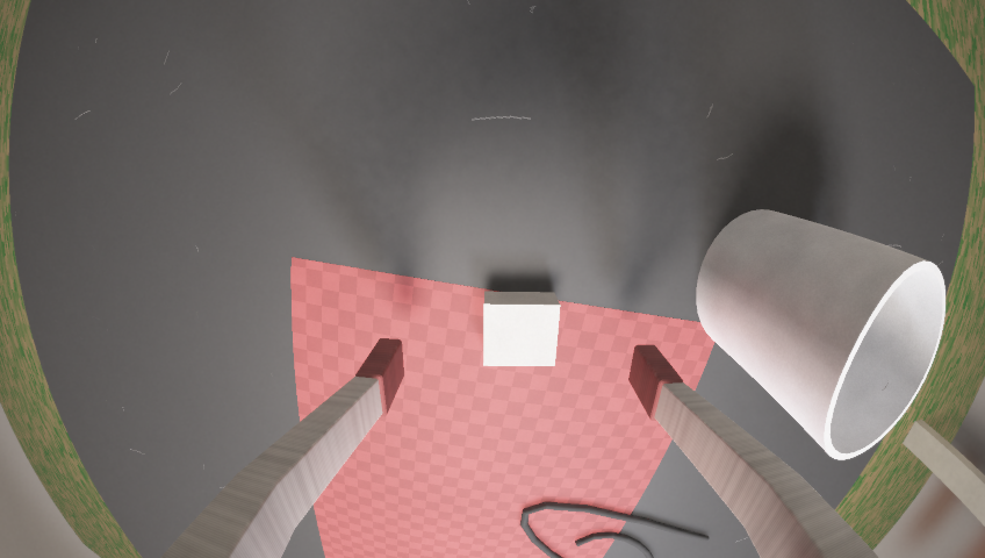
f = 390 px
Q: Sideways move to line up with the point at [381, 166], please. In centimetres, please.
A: Left: 6.1 centimetres
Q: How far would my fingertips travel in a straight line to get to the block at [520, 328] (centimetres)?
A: 1.8 centimetres
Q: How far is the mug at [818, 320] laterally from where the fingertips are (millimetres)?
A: Right: 98 millimetres
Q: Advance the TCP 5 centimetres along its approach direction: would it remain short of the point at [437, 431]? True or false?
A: False
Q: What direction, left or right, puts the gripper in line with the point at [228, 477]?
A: Left
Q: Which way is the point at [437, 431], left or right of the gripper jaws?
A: Left
